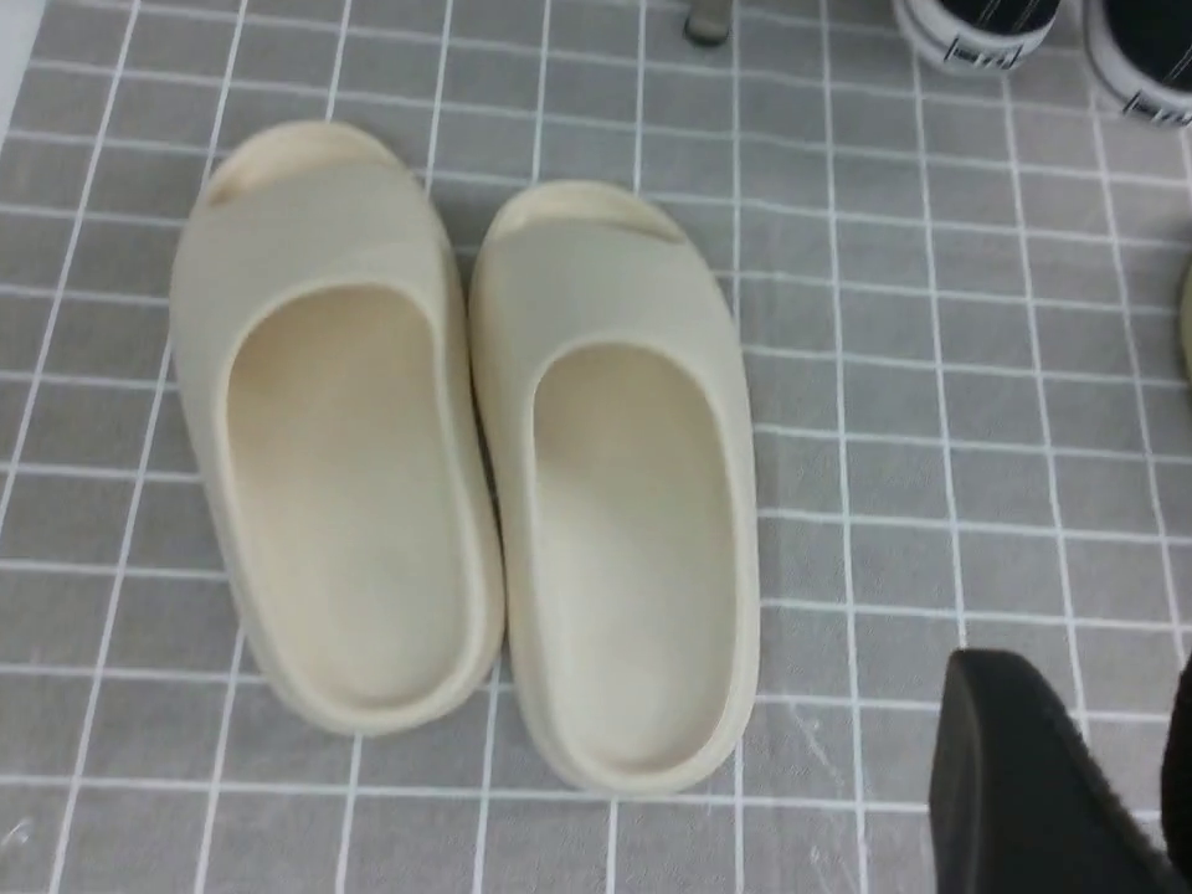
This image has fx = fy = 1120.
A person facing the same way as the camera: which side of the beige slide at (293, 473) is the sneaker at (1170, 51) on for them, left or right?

Right.

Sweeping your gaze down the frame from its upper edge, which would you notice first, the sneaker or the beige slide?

The sneaker.

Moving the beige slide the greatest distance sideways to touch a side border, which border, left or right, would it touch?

Right.

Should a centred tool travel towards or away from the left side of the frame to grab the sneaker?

Away from.

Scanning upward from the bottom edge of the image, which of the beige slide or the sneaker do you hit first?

The beige slide.

